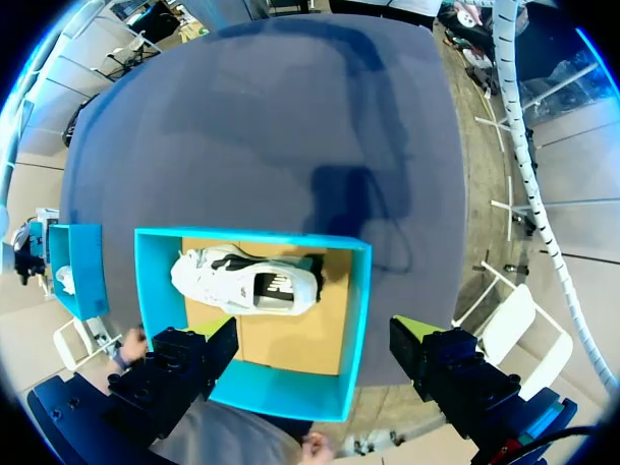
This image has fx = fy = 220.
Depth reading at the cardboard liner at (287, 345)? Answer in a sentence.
The distance between the lens and the cardboard liner at (287, 345) is 39.2 cm.

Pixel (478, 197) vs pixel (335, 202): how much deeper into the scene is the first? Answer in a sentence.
The depth of pixel (478, 197) exceeds that of pixel (335, 202) by 67.3 cm.

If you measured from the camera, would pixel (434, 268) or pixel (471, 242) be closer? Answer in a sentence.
Of pixel (434, 268) and pixel (471, 242), nearest the camera position is pixel (434, 268).

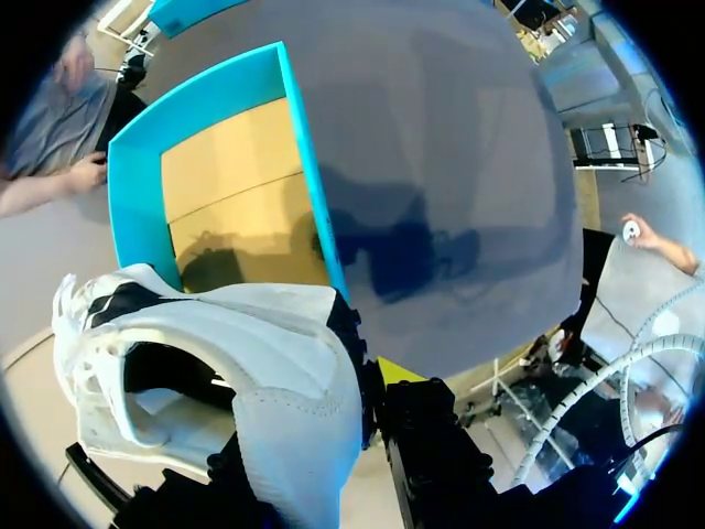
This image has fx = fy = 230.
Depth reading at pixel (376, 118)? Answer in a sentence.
The distance between the lens and pixel (376, 118) is 31.9 cm.

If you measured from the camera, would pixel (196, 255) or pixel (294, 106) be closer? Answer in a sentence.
Of pixel (196, 255) and pixel (294, 106), nearest the camera position is pixel (294, 106).

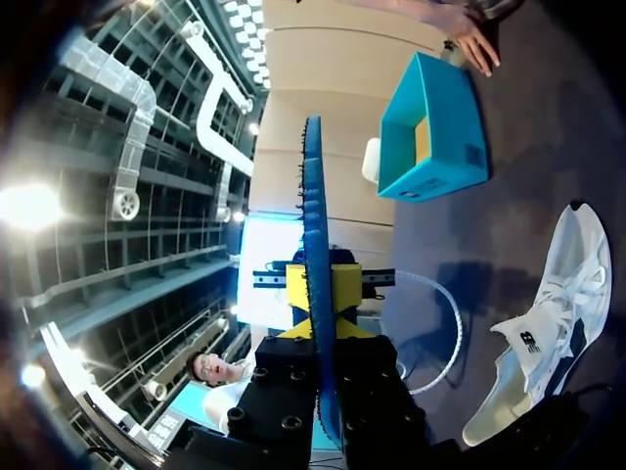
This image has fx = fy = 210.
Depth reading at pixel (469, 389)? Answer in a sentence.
The distance between the lens and pixel (469, 389) is 24.2 cm.

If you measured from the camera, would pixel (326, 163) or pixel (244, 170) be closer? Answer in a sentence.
Of pixel (326, 163) and pixel (244, 170), nearest the camera position is pixel (326, 163).

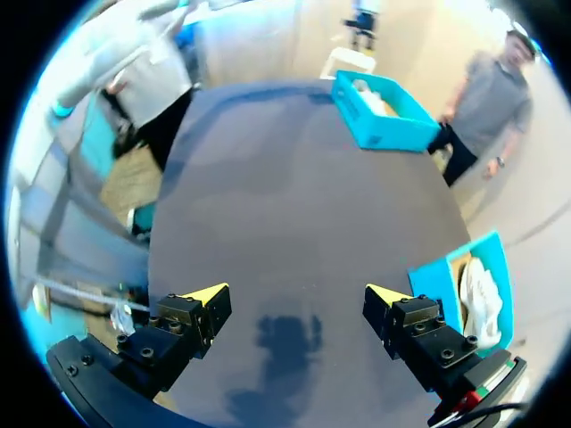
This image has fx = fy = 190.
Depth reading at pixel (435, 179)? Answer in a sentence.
The distance between the lens and pixel (435, 179) is 53.7 cm.

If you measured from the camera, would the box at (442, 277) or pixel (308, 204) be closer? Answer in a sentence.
Of the box at (442, 277) and pixel (308, 204), nearest the camera position is the box at (442, 277).

